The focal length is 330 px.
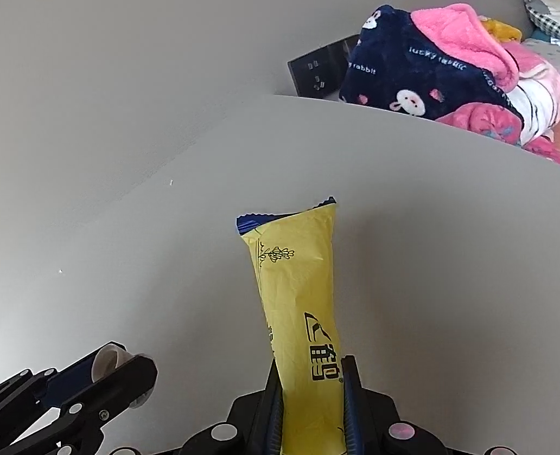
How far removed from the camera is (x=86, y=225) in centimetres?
38.8

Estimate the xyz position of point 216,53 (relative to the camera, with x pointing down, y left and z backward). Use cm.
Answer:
(-24.3, 9.1, -41.4)

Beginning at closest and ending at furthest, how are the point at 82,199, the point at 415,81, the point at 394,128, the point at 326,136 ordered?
the point at 394,128 < the point at 326,136 < the point at 82,199 < the point at 415,81

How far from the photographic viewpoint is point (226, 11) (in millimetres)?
392

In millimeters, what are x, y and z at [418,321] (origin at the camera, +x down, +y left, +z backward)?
(49, -74, -163)

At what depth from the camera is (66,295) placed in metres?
0.310

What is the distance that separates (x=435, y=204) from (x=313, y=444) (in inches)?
7.32

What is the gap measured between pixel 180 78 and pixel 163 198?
0.168m

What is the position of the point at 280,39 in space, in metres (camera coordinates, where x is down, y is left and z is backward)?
(-0.294, 0.006, -0.461)

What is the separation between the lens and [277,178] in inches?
12.11

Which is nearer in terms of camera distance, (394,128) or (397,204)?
(397,204)

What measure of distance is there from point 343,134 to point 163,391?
280 mm

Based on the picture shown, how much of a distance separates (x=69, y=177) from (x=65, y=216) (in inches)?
1.99

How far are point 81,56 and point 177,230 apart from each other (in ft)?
0.836

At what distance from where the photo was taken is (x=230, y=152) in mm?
383

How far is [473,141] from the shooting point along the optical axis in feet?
0.847

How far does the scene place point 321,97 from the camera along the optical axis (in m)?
0.540

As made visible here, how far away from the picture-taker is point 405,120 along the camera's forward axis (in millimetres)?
314

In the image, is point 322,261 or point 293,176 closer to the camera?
point 322,261

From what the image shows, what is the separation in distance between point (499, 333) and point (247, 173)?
0.264m

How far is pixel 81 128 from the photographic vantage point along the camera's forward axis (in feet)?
1.122

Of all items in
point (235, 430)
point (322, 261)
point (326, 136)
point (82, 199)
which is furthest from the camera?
point (82, 199)

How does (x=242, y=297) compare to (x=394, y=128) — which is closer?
(x=242, y=297)
